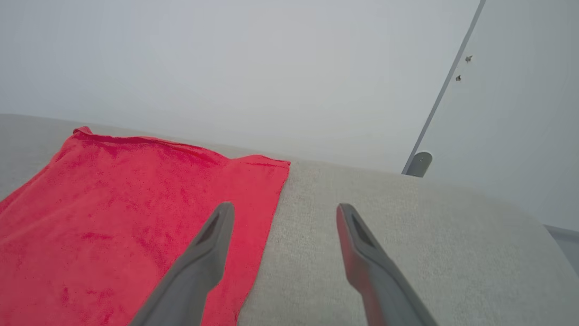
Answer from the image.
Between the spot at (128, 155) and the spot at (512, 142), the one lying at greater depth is the spot at (512, 142).
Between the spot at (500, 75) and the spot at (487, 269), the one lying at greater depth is the spot at (500, 75).
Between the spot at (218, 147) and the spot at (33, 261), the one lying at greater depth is the spot at (218, 147).
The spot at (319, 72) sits 517 millimeters from the camera.
